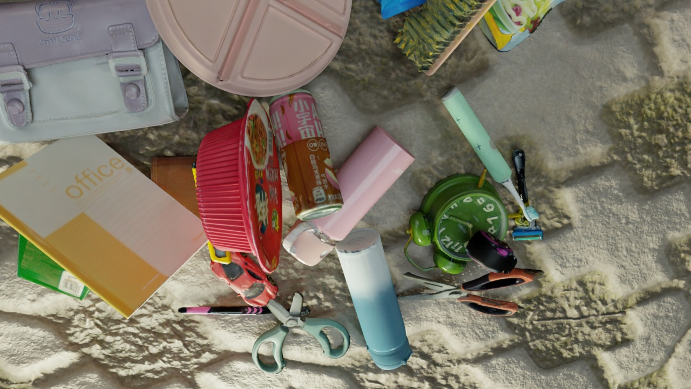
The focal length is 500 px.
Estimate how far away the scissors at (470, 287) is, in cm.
72.2
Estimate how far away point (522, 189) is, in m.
0.689
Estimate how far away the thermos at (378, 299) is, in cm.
71.2
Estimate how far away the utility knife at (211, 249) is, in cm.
62.6
